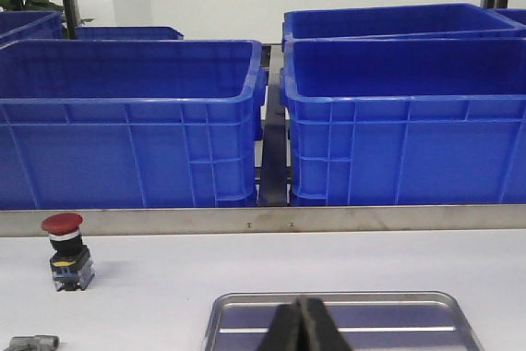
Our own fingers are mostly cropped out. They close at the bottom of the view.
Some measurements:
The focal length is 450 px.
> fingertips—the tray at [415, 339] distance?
31.9 cm
